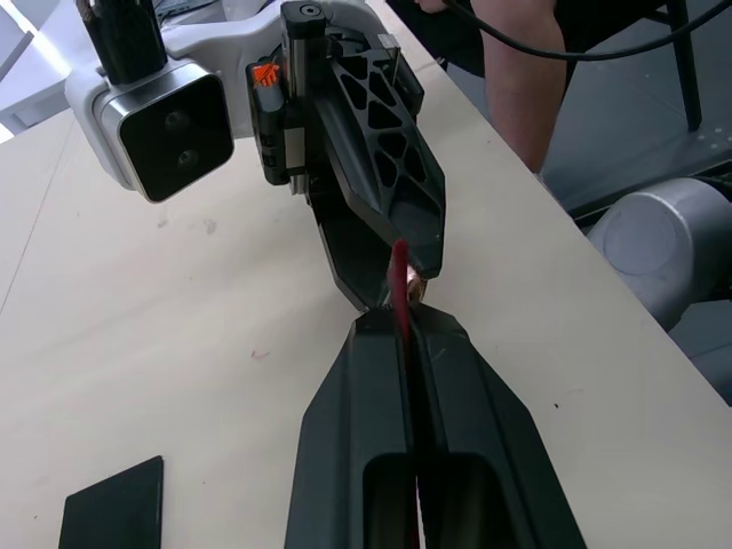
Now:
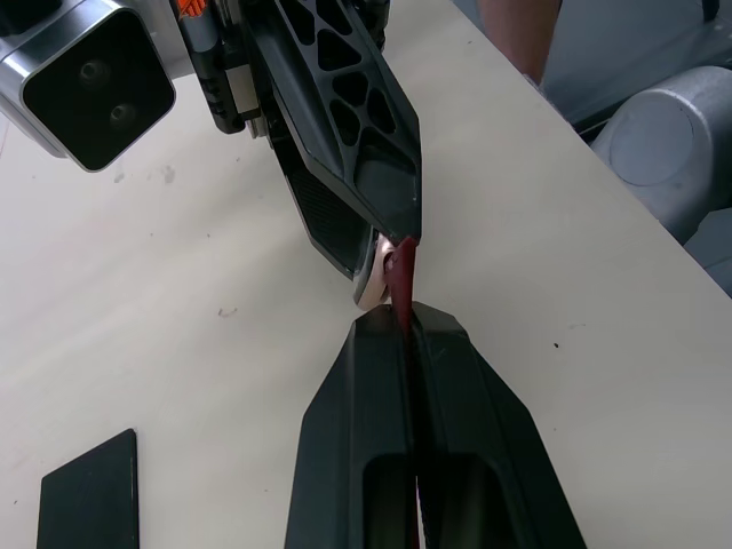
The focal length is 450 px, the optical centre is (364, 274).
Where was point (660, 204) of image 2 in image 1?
[647, 292]
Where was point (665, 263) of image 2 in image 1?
[648, 342]
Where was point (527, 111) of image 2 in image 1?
[537, 205]
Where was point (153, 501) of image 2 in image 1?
[178, 525]
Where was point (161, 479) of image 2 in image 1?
[187, 504]
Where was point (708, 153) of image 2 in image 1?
[688, 252]
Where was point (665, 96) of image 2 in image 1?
[652, 200]
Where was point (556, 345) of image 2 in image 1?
[555, 405]
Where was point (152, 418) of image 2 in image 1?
[182, 446]
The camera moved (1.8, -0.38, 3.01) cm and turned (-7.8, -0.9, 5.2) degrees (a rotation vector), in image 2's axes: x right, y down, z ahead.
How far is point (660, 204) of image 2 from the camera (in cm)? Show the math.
Same point in image 1: (647, 292)
Lens distortion: small
Without the rotation = (647, 292) rotated by (7.8, 0.9, -5.2) degrees = (657, 204)
Shift in x = 657 - 660 = -3 px, too small to triangulate
Estimated depth ~ 28.8 cm
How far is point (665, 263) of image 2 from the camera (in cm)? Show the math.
Same point in image 1: (648, 342)
Lens distortion: small
Without the rotation = (648, 342) rotated by (7.8, 0.9, -5.2) degrees = (658, 254)
Shift in y = 254 - 263 = -9 px, too small to triangulate
Estimated depth ~ 15.2 cm
